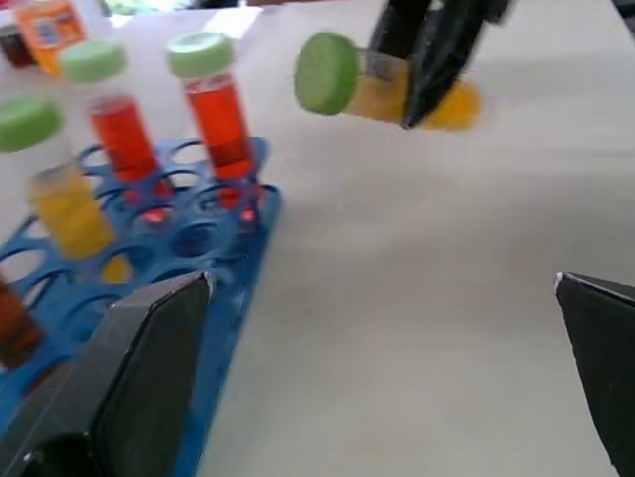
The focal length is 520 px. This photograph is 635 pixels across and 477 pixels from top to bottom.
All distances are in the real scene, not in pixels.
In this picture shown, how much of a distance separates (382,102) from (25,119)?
0.154 metres

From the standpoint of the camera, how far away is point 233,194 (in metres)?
0.314

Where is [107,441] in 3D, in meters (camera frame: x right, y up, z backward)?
(-0.025, -0.024, -0.061)

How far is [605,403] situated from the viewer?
0.081 meters

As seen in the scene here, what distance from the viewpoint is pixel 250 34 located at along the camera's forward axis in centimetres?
69.6

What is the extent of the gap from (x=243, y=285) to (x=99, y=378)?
220 millimetres

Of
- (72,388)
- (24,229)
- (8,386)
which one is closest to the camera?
(72,388)

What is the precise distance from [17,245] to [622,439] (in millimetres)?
314

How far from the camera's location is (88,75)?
11.28 inches

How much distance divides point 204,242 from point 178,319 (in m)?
0.205

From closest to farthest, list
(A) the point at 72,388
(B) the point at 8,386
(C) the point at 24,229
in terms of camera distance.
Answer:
1. (A) the point at 72,388
2. (B) the point at 8,386
3. (C) the point at 24,229

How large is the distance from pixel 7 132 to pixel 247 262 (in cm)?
13.0

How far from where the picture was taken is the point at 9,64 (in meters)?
0.744

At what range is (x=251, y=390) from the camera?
0.855 feet

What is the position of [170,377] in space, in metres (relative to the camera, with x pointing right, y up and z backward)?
(-0.023, -0.021, -0.079)

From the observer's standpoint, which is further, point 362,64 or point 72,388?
point 362,64

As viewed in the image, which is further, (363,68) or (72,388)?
(363,68)

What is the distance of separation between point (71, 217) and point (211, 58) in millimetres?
108

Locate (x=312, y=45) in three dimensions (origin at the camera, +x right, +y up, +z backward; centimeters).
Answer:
(-0.2, 8.7, -23.6)

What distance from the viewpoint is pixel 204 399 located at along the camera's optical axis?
23.1cm

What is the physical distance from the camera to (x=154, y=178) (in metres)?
0.325

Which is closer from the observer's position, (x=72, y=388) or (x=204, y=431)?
(x=72, y=388)

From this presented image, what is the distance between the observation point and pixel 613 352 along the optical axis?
8.1 cm
